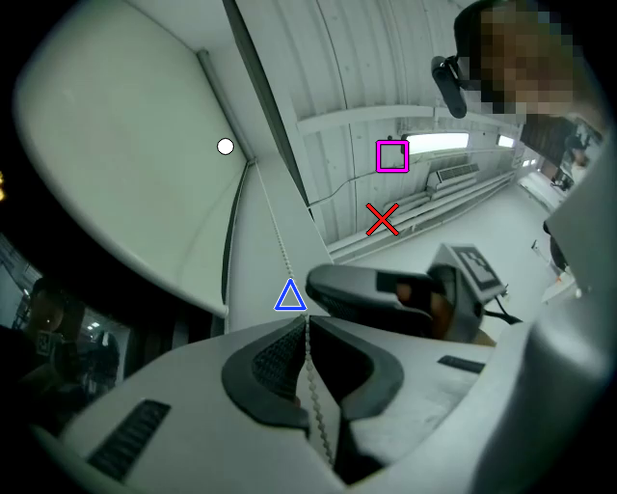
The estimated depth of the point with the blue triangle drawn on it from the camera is 0.250 m.
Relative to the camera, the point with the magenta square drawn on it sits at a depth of 1.469 m.
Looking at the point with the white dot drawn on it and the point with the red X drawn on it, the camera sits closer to the point with the white dot drawn on it.
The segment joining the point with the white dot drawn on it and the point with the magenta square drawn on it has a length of 1.812 m.
